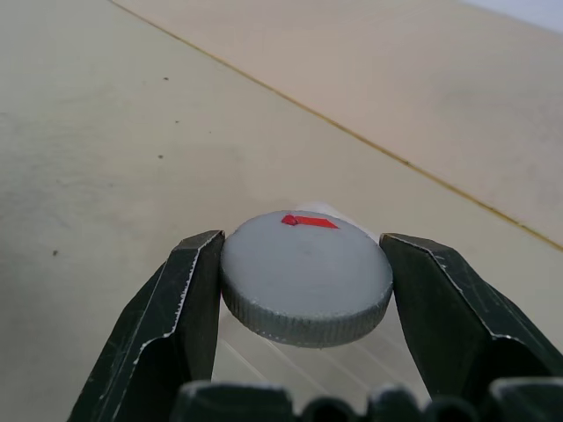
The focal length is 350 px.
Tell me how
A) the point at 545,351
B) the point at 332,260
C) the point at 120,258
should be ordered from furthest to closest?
the point at 120,258 → the point at 332,260 → the point at 545,351

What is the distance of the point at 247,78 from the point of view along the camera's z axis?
12.65 inches

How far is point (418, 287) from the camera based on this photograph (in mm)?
79

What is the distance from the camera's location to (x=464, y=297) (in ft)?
0.208

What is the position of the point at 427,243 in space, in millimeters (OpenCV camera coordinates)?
(36, 8, 82)

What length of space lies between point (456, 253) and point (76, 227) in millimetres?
195

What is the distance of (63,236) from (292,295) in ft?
0.541

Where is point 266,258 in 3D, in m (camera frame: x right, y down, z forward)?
(-0.003, 0.013, 0.091)

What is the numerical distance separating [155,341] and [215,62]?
326 mm

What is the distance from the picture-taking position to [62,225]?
0.196 meters

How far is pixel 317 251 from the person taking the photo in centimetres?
9.3

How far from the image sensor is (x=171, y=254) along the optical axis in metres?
0.076

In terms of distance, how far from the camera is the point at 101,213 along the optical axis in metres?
0.204

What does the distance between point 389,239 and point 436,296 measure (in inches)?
1.06

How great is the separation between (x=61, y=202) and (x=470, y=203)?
0.262 metres

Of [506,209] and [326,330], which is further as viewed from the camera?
[506,209]

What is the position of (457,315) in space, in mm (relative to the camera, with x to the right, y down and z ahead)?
(34, 20, 64)

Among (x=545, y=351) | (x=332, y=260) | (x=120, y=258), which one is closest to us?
(x=545, y=351)

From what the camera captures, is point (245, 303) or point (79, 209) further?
point (79, 209)

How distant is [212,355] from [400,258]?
5.2cm

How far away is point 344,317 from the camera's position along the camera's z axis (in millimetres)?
76

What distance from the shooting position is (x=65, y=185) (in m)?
0.217

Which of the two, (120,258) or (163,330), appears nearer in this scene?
(163,330)
